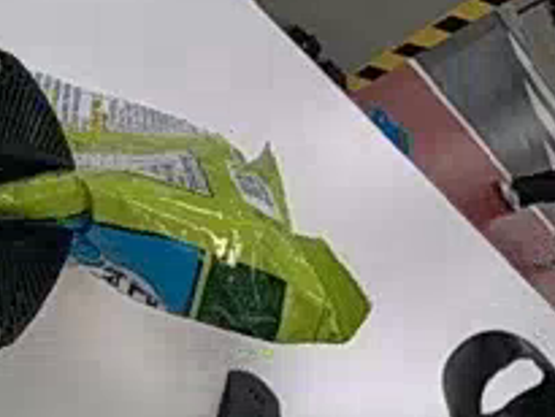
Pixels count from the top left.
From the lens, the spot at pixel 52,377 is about 0.291 metres away.
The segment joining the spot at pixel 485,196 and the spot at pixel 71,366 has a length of 3.539 metres.
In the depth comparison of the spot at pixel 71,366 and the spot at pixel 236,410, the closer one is the spot at pixel 71,366.
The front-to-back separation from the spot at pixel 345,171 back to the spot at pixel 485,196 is 2.955 metres.
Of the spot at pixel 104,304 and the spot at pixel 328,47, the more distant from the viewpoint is the spot at pixel 328,47.
